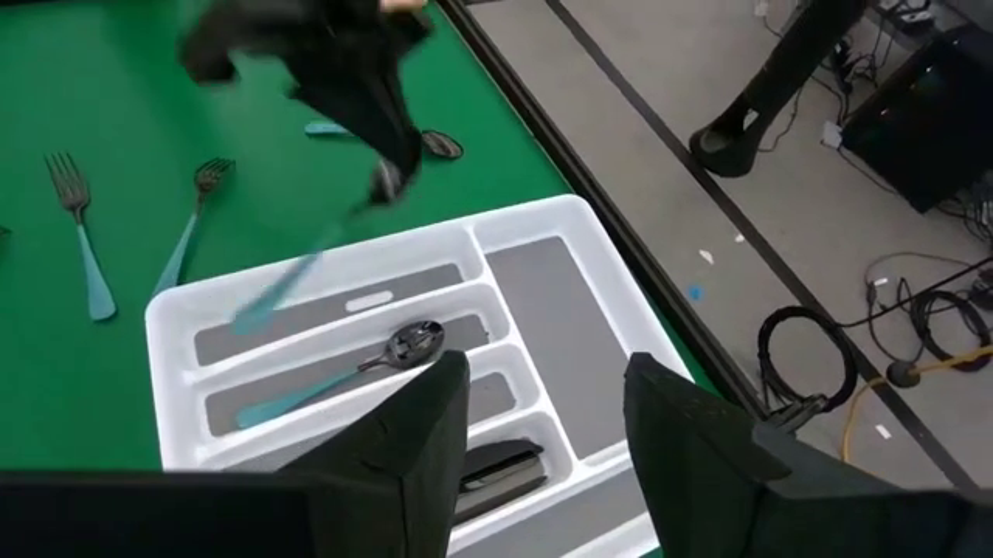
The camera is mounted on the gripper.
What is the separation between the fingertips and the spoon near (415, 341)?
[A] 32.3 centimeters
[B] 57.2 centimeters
A
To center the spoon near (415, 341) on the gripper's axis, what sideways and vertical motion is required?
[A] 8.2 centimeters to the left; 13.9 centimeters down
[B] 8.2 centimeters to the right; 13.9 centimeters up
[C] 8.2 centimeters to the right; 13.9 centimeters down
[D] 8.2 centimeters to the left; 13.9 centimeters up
A
